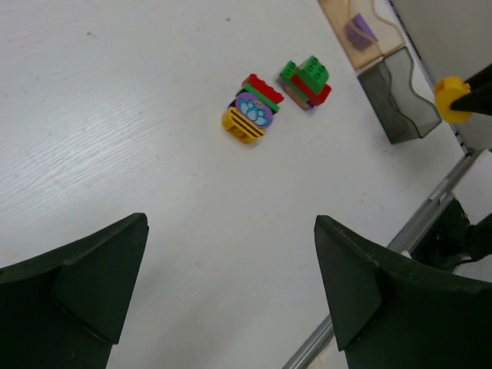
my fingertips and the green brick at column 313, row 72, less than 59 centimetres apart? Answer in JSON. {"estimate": true}
